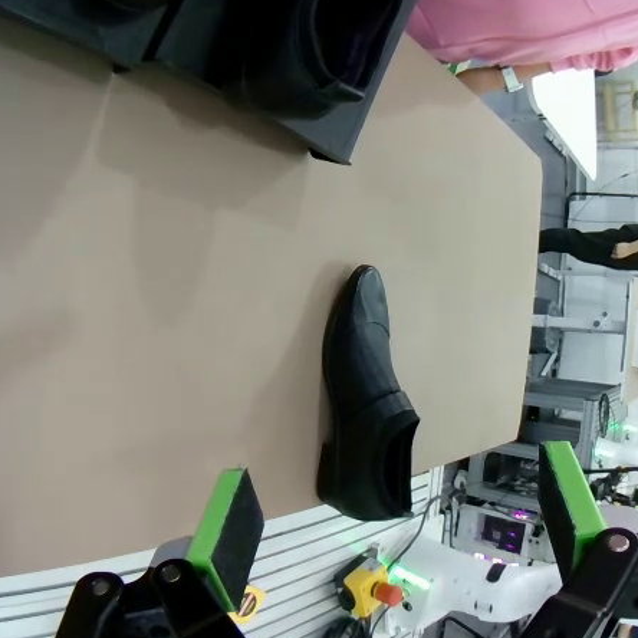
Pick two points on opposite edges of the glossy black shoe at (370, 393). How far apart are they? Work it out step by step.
Real span ≈ 26.6 cm
Endpoints: (365, 519), (376, 271)
Span in the image = √((376 − 365)² + (519 − 271)²) = 248 px
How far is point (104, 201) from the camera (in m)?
0.335
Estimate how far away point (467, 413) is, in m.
0.843
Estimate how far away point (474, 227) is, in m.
0.812
